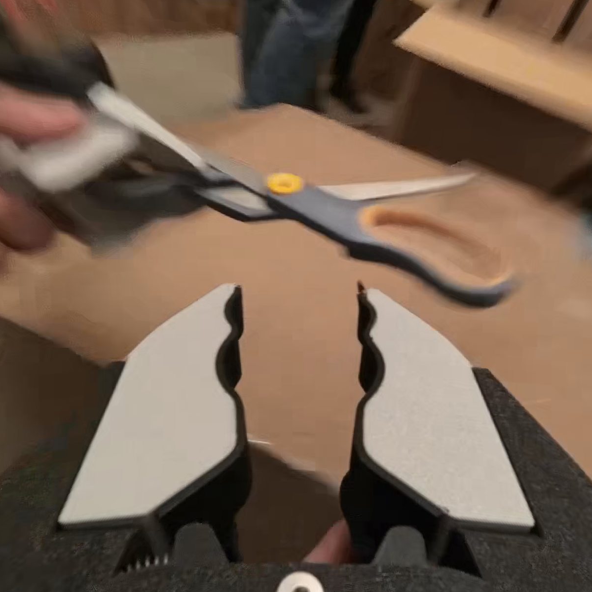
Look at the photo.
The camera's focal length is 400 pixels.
What is the depth value of the spot at (174, 356)? I need it in millimetres. Maybe 92 millimetres.
What is the depth value of the spot at (89, 167)? I need it in millimetres. Maybe 179 millimetres.
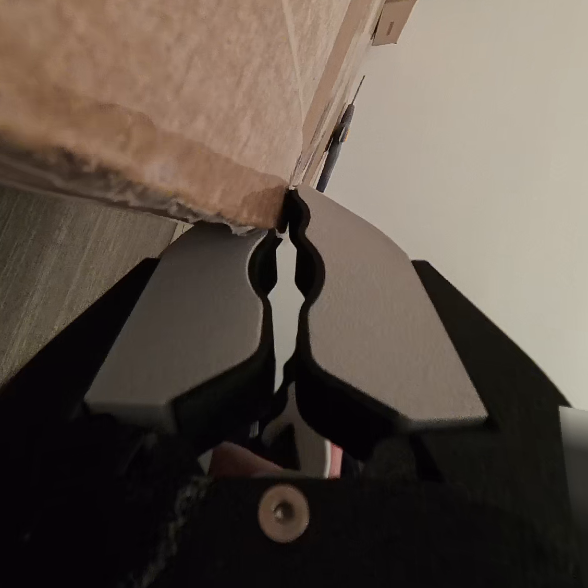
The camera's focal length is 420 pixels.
What is the depth value of the spot at (143, 347)? I need it in millimetres. Maybe 75 millimetres.
What is the depth value of the spot at (389, 364)? I need it in millimetres. Maybe 74 millimetres.
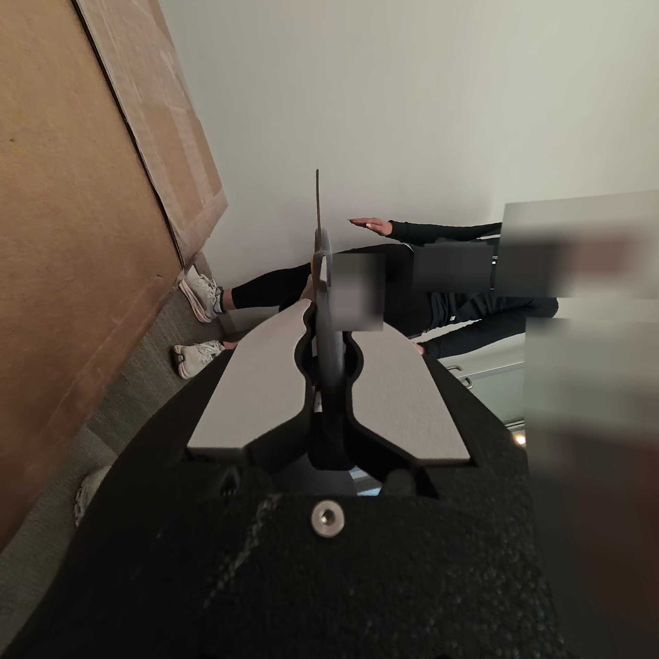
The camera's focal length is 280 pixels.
What is the depth value of the spot at (645, 165)? I need it in millimetres. Maybe 1350 millimetres.
What is the depth value of the spot at (12, 568)? I need it in millimetres. Maybe 397 millimetres.
